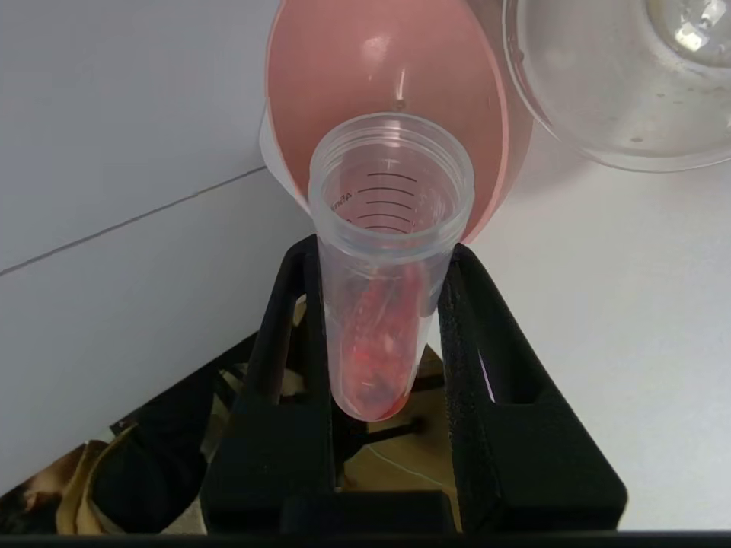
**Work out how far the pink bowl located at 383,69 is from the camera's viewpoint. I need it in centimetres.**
~28.9 centimetres

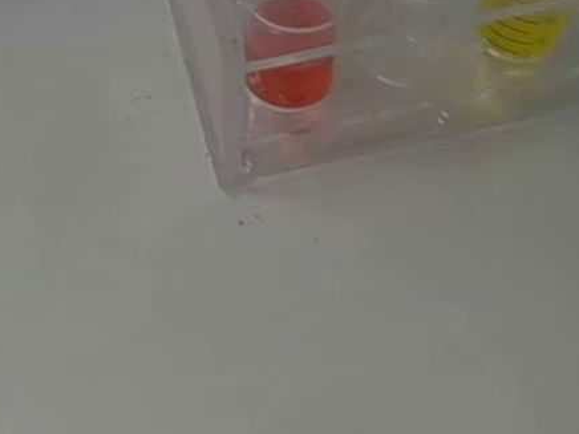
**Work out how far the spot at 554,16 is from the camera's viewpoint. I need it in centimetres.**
~26.2 centimetres

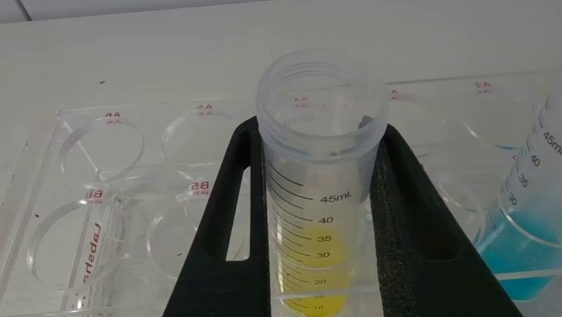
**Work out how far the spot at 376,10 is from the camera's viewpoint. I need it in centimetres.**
~31.6 centimetres

